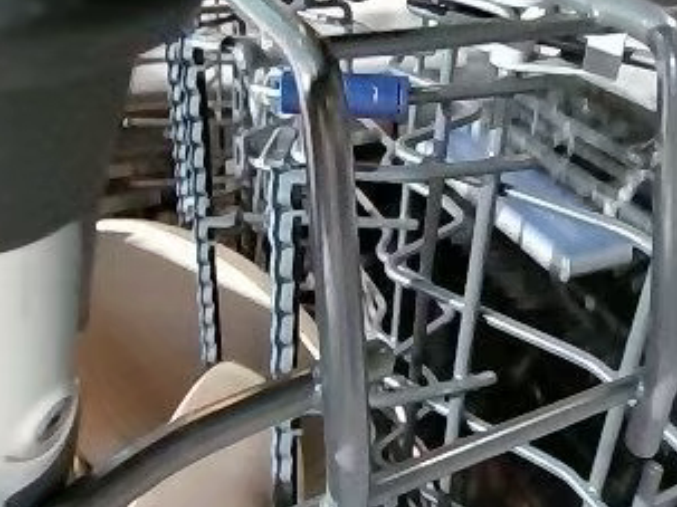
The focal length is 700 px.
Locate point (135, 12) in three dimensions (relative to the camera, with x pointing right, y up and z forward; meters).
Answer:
(-0.018, 0.021, 0.060)

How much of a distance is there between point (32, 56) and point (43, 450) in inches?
2.21

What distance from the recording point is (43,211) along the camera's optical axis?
73 mm

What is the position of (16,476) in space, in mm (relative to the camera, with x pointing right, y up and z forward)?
(-40, -28, 93)

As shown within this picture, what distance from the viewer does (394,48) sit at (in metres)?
0.10

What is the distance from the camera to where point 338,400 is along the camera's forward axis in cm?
10.2

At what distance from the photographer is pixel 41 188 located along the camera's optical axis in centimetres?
7.0

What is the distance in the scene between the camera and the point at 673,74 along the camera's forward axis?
10.7 centimetres

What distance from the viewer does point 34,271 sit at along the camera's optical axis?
0.08 meters

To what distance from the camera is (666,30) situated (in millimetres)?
109

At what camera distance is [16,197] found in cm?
6.9

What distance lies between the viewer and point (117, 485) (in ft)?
0.32

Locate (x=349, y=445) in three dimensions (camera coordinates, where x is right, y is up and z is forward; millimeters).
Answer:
(2, -27, 104)
